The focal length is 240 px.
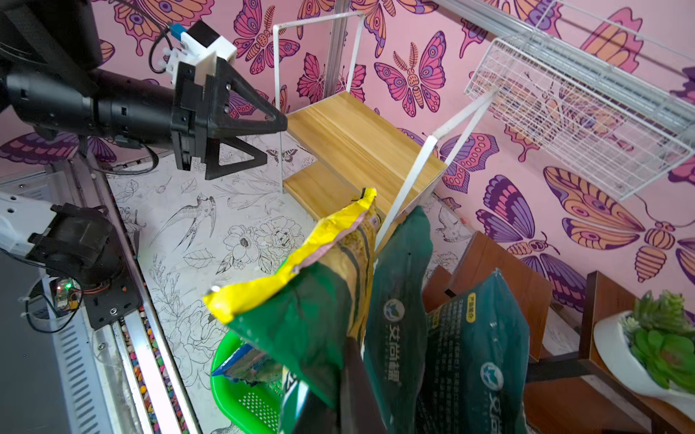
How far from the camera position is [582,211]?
0.516 meters

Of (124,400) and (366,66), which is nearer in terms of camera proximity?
(124,400)

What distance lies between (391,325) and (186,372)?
38.9 cm

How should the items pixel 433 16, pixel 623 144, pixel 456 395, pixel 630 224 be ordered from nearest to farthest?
pixel 456 395
pixel 623 144
pixel 630 224
pixel 433 16

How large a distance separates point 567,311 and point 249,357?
29.83 inches

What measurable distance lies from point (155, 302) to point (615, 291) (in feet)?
2.483

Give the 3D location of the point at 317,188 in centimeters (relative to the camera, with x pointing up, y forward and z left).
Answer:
(5.9, 63.3, 6.1)

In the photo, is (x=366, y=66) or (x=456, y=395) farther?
(x=366, y=66)

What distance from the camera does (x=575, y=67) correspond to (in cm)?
41.7

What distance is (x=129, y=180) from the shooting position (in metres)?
0.586

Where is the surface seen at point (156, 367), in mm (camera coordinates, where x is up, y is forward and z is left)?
(-237, 402, 304)

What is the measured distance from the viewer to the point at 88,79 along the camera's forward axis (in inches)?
7.38

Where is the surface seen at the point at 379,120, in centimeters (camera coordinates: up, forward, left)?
(19.1, 54.0, -8.4)

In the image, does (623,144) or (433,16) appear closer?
(623,144)

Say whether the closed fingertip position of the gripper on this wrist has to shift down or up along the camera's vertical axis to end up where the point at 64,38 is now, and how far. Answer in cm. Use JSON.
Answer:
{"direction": "up", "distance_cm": 16.1}

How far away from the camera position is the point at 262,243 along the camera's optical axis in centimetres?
55.7

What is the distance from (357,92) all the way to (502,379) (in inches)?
33.33

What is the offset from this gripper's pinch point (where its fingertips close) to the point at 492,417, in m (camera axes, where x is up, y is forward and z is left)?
(-0.100, 0.097, -0.119)

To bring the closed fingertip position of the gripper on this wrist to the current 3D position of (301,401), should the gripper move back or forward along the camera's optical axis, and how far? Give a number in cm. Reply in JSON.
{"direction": "back", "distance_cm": 3.1}

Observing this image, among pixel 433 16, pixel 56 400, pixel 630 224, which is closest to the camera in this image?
pixel 56 400

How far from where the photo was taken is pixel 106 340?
0.407 meters

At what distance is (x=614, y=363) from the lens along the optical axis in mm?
280

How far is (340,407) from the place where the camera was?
0.211 feet

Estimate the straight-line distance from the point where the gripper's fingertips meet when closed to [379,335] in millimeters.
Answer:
129

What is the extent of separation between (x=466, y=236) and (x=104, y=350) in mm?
801

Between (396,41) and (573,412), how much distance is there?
876mm

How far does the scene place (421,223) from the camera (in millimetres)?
252
